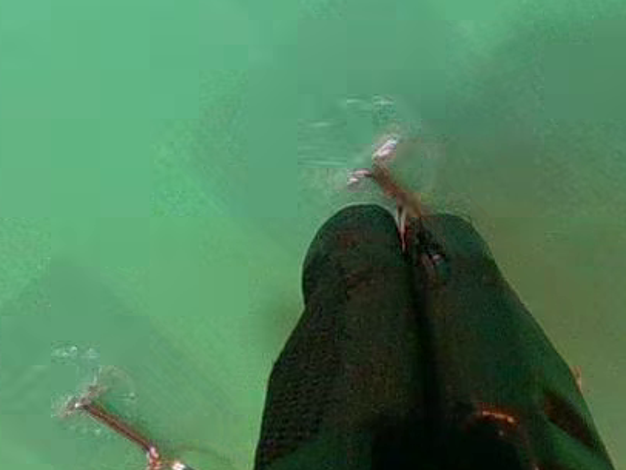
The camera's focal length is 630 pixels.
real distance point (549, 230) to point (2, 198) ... 0.103 m
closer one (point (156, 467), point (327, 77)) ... point (327, 77)
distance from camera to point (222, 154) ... 0.112 m
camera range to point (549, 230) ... 0.110 m
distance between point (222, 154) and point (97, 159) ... 0.024 m
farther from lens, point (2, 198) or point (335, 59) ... point (2, 198)
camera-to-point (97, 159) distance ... 0.117 m
